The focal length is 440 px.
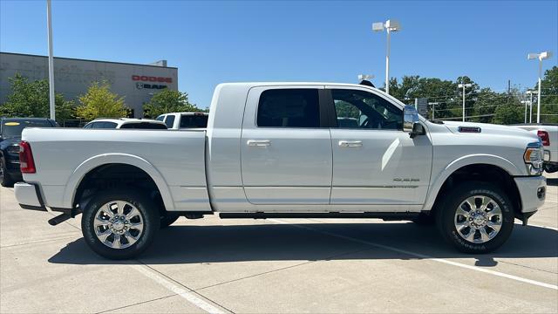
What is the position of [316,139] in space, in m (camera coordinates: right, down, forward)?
(0.43, -0.21, 5.18)

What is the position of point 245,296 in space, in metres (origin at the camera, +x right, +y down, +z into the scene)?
(-0.31, 1.30, 4.14)

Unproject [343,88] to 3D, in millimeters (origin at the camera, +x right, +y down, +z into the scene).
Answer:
(787, -841, 5449)

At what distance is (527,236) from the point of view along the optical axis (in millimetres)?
6355

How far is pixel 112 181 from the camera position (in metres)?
5.54

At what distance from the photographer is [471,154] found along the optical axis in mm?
5258

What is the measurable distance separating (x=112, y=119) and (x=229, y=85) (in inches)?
315

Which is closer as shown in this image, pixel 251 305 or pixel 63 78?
pixel 251 305

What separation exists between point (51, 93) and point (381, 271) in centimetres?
1947

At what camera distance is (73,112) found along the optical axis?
41188mm

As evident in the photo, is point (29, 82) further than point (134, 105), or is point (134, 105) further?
point (134, 105)

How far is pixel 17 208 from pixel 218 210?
5.67m

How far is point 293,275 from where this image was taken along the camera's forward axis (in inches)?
185

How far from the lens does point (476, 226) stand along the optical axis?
211 inches

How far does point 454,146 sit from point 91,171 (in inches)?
170

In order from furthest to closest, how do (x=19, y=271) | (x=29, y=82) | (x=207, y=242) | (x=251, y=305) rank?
(x=29, y=82) → (x=207, y=242) → (x=19, y=271) → (x=251, y=305)

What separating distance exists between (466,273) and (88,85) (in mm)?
47141

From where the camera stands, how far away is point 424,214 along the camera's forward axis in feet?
19.0

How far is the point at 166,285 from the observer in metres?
4.45

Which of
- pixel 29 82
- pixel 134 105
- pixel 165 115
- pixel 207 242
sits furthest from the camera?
pixel 134 105

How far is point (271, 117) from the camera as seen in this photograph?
5.35m

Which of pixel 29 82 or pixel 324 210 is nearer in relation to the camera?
pixel 324 210

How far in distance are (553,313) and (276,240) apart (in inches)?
135
